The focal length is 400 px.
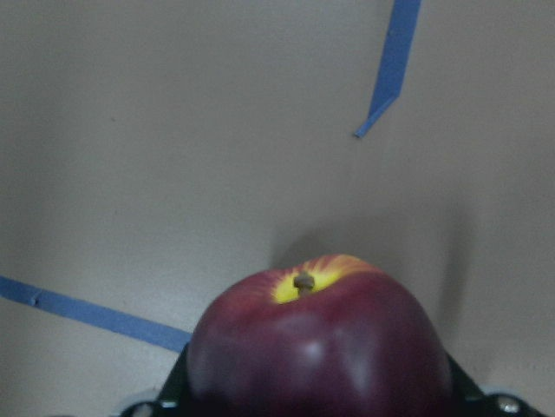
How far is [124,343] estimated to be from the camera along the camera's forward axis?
182 millimetres

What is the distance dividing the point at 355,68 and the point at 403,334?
10.2cm

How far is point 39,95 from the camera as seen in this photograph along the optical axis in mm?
190

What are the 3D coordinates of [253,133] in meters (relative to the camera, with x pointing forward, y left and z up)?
(0.167, 0.011, 0.031)

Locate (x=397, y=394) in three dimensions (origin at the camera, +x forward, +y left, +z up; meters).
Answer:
(0.099, -0.029, -0.046)

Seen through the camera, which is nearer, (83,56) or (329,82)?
(329,82)

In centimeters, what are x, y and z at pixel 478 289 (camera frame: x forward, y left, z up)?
(14.9, -7.4, -3.0)

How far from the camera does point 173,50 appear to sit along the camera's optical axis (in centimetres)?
17.4

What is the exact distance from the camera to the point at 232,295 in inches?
5.25

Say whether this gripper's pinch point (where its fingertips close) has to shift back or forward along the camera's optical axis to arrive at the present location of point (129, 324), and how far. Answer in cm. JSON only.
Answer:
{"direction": "forward", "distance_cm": 2.1}

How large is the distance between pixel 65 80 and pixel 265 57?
0.10 metres

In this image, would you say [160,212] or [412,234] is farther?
[160,212]

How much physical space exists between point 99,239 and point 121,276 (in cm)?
2.0

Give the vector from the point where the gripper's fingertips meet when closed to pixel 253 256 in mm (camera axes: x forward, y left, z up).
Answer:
(8, 22, 38)

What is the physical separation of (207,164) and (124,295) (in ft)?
0.23

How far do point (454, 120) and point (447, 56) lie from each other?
0.02 meters

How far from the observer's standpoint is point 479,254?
14.9 centimetres

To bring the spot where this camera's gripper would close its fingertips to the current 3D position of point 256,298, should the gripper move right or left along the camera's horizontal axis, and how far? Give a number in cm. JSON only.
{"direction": "left", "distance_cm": 1.9}

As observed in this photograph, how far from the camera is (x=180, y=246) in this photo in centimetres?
17.5

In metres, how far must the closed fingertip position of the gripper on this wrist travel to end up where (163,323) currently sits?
0.07

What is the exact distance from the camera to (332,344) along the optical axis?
0.10 meters

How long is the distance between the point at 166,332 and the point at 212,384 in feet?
0.23

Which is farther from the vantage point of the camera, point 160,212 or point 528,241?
point 160,212

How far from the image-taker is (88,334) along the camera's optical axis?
0.19 meters

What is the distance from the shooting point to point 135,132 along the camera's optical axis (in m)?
0.18
